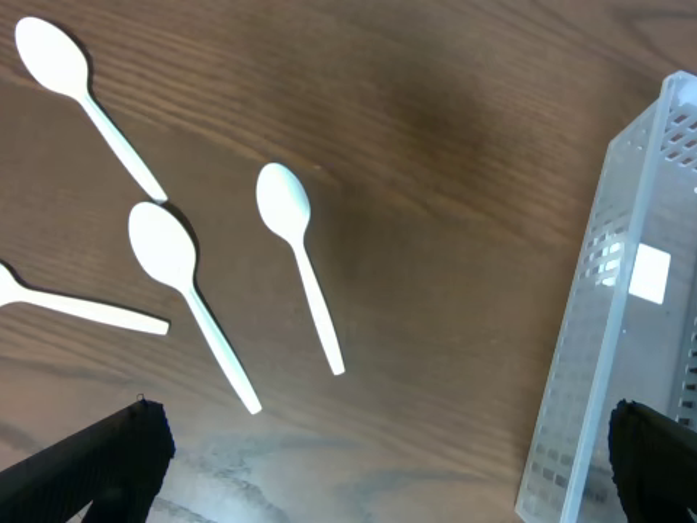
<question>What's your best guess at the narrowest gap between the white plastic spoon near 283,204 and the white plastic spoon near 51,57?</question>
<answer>0.066 m</answer>
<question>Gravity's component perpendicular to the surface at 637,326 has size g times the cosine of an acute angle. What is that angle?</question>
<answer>0°</answer>
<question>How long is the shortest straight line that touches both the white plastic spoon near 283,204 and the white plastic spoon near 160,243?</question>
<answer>0.052 m</answer>
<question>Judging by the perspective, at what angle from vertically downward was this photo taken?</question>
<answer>11°</answer>
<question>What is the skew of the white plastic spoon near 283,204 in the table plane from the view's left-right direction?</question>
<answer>68°</answer>
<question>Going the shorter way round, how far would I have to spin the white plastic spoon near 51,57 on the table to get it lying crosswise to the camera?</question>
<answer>45°</answer>
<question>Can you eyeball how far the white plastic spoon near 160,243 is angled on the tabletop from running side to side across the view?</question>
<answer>53°</answer>
